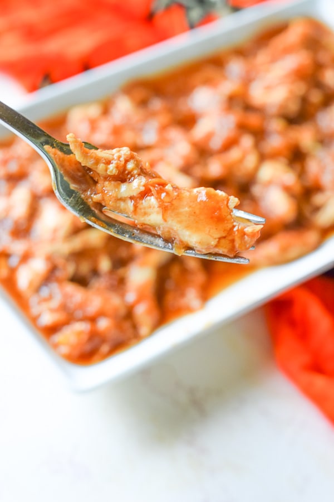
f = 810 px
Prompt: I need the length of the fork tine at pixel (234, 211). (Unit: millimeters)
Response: 46 mm.

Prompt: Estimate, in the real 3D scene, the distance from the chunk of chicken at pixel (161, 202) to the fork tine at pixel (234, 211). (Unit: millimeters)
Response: 22 mm.

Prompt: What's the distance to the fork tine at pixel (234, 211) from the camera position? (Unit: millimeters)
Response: 233 mm.

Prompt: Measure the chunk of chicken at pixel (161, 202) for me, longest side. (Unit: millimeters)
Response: 61 mm.

